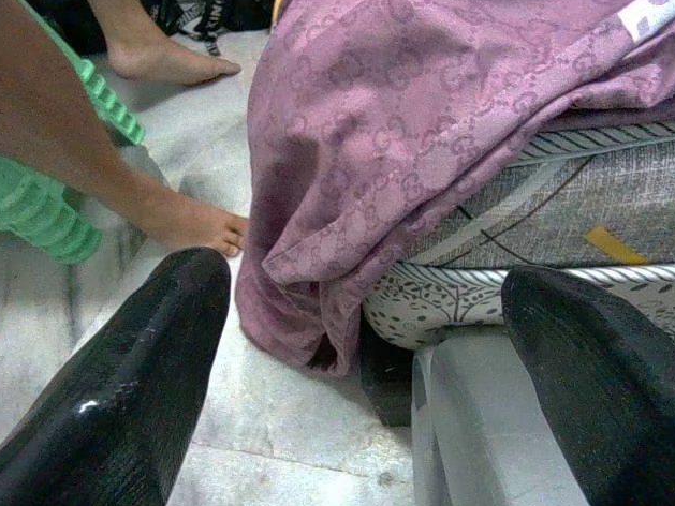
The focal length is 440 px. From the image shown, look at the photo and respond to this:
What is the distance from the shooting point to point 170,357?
0.07 meters

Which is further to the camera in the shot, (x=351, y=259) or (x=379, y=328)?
(x=379, y=328)

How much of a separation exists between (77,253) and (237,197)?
0.921ft

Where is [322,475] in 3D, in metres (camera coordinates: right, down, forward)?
(-0.018, 0.264, 0.519)

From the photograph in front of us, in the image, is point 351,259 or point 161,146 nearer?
point 351,259

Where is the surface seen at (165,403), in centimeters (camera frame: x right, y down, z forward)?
(-2.7, 2.3, 6.8)

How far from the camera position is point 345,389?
56.5 cm

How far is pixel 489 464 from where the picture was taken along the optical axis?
19.0 centimetres

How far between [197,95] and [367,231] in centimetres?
89.6

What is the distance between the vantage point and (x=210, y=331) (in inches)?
3.53

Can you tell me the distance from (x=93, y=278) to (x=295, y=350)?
442 mm

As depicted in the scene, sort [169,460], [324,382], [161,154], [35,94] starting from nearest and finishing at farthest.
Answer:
1. [169,460]
2. [35,94]
3. [324,382]
4. [161,154]

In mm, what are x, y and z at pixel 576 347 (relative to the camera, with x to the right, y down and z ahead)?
(41, 16, 74)

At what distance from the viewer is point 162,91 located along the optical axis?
984mm

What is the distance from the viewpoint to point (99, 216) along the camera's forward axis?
0.81 meters

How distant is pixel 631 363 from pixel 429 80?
12.4 centimetres

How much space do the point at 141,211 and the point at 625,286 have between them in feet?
1.82

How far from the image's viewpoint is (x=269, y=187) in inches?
9.39

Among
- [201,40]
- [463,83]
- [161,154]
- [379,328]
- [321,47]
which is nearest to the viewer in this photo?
[463,83]

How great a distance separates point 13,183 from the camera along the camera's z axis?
0.59 metres

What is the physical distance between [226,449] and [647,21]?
57.7 cm

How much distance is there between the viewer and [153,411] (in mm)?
64

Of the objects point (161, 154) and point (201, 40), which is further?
point (201, 40)
